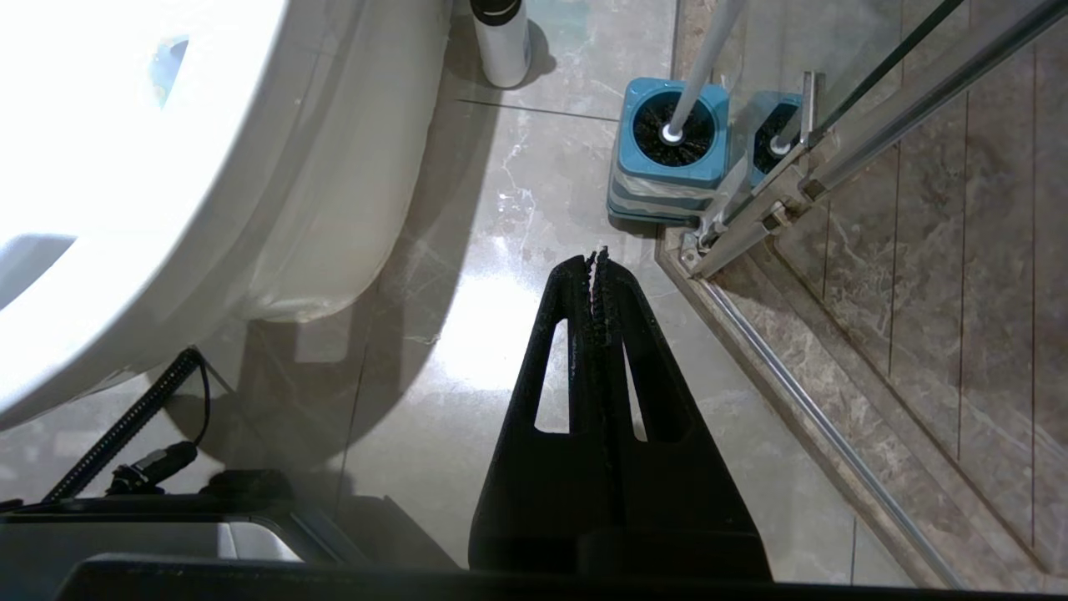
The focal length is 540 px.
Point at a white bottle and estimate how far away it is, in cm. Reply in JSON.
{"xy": [502, 30], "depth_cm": 58.8}
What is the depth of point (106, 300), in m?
0.253
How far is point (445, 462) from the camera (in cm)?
63.3
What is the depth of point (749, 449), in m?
0.628
